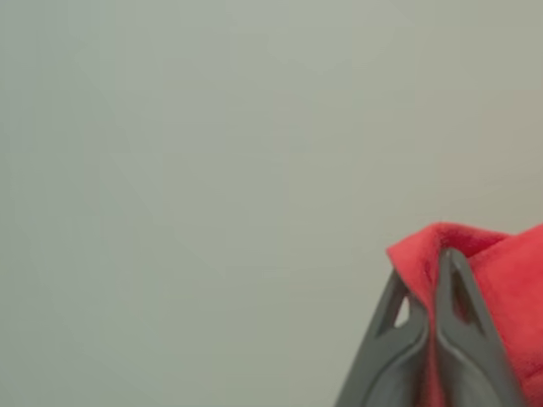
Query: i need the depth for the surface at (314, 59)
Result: 40.7 centimeters.
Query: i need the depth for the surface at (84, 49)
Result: 44.2 centimeters.
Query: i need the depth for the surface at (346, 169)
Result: 40.5 centimeters.
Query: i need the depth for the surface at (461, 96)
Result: 38.4 centimeters.
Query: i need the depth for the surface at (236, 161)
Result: 42.3 centimeters.
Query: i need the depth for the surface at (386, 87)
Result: 39.6 centimeters.
